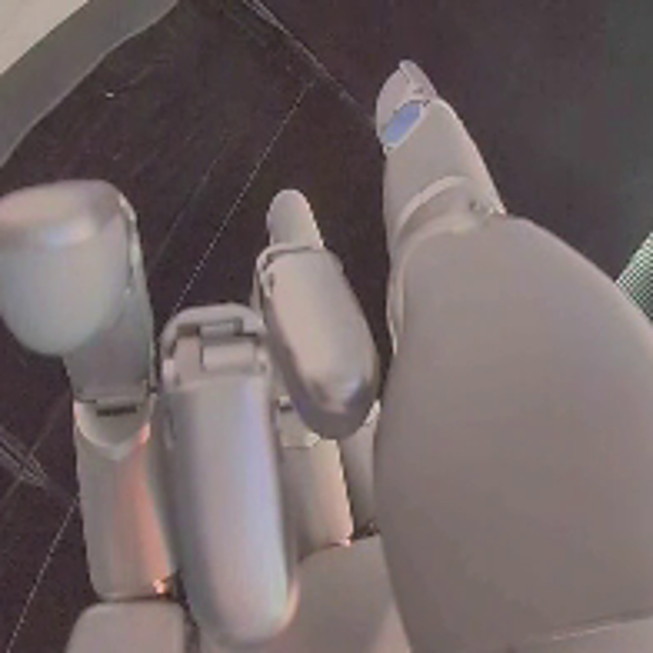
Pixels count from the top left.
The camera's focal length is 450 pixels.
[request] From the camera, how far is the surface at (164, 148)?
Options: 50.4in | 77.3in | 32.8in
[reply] 32.8in
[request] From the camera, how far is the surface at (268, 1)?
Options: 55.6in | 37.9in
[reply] 37.9in
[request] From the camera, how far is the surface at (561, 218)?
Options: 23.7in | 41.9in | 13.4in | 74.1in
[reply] 41.9in
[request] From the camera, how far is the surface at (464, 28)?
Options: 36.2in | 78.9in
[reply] 36.2in
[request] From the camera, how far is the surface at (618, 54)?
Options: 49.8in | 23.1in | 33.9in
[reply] 33.9in
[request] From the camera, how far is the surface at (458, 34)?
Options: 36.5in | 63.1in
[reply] 36.5in
